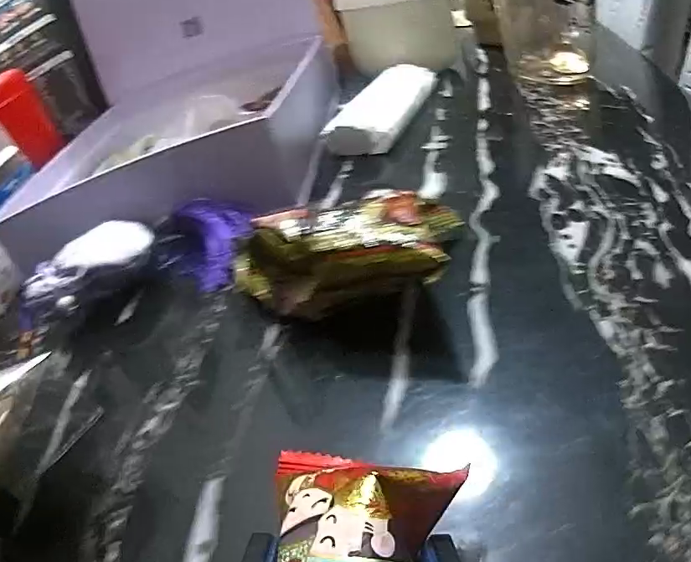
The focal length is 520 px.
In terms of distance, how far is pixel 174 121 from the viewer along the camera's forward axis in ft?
1.560

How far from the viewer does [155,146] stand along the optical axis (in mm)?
441

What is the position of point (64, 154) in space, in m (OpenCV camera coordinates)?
(-0.237, -0.122, 0.391)

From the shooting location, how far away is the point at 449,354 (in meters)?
0.176

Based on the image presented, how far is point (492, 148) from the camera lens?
0.294 metres

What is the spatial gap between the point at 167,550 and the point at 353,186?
21.3 cm

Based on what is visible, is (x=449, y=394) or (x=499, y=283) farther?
(x=499, y=283)

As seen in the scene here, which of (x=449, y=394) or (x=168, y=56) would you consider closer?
(x=449, y=394)

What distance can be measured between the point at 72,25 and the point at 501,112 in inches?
16.66

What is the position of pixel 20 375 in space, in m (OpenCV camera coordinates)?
(-0.113, 0.026, 0.152)

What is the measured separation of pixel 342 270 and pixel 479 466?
0.078m

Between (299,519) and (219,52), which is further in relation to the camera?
(219,52)

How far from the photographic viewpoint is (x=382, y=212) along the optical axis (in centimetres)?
17.5

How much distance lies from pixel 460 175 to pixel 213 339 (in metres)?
0.156

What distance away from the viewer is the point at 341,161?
1.062 ft

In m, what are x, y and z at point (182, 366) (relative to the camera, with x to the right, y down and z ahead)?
(-0.069, 0.034, 0.209)

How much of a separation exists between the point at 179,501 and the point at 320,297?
0.286 feet

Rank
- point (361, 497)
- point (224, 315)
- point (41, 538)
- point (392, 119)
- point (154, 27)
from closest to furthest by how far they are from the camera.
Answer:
1. point (361, 497)
2. point (41, 538)
3. point (224, 315)
4. point (392, 119)
5. point (154, 27)

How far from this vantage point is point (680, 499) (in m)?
0.112

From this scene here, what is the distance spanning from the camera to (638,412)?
0.452 ft

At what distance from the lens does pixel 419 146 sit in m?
0.316

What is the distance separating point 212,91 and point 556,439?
1.423ft

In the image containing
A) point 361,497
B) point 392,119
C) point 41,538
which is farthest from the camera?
point 392,119
